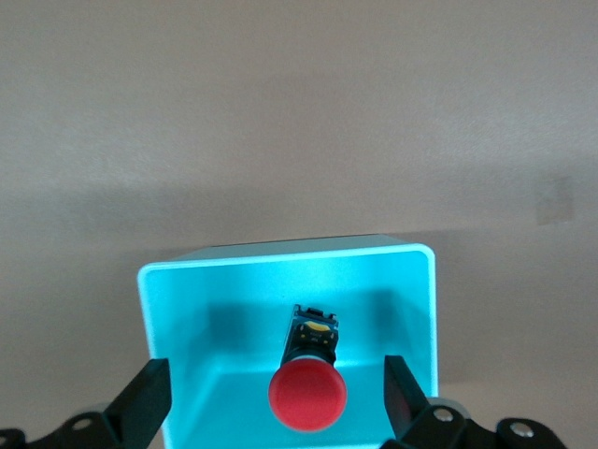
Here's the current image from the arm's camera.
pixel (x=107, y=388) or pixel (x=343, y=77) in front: pixel (x=343, y=77)
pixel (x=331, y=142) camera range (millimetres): 233
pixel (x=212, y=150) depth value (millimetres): 235
